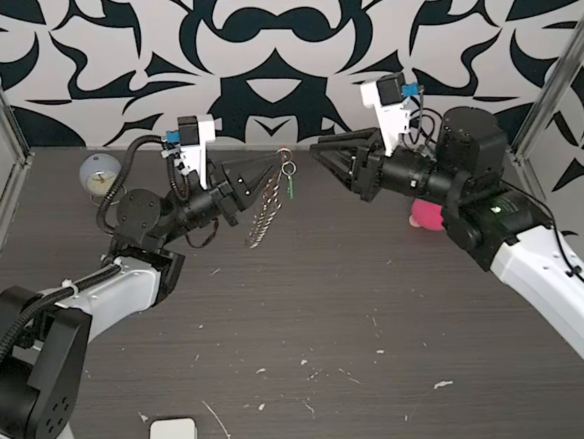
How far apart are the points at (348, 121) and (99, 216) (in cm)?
77.9
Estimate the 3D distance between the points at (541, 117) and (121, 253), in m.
1.00
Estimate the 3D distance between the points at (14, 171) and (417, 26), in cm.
97.0
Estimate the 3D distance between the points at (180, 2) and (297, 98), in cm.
33.1
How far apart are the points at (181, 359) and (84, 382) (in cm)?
41.0
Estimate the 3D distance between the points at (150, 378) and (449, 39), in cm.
87.7
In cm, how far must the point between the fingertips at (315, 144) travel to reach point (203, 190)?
16.2
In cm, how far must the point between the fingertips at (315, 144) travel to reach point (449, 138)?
18.7
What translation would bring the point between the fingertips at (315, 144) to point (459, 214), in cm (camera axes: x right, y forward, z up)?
14.2, -13.0, -9.1
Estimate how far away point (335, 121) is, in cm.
123.6
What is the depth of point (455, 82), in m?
1.16
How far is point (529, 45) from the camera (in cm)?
108.4
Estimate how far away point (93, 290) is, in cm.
56.8
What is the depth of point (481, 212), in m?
0.56
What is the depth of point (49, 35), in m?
1.06
